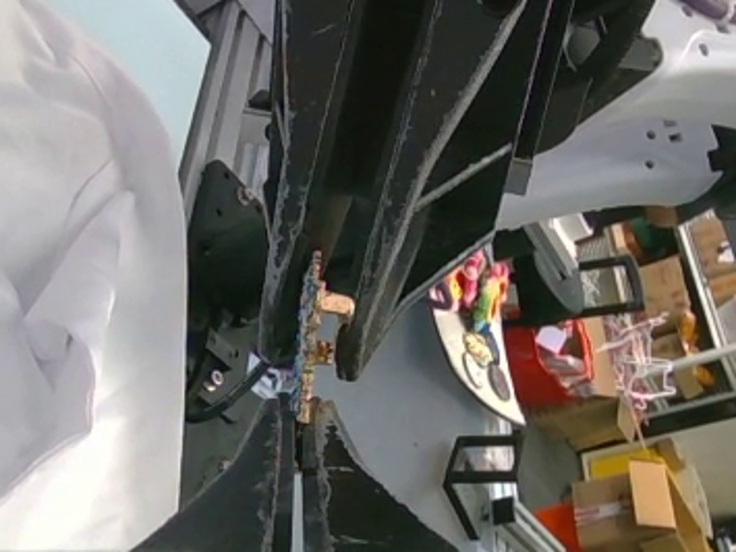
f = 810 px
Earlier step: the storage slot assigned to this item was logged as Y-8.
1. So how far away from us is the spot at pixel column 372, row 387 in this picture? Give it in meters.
0.730 m, roughly.
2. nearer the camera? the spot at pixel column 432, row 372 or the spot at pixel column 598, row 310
Closer: the spot at pixel column 432, row 372
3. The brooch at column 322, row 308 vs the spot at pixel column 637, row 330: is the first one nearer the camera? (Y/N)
Y
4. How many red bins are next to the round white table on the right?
One red bin
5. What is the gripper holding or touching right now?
Its dark jaws are touching a small, ornate, gold-coloured piece that looks like jewellery or a hair clip.
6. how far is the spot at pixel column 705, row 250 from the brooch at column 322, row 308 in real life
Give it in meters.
About 4.913 m.
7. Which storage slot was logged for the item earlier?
The storage slot logged earlier was Y-8.
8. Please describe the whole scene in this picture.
Worn black gripper jaws fill the middle of the view, around a small decorated gold-coloured item. White fabric covers the left side, and white robot-like parts show at the upper right. Behind them is a cluttered room with a round white table of colourful items, a red bin, cardboard boxes and shelves.
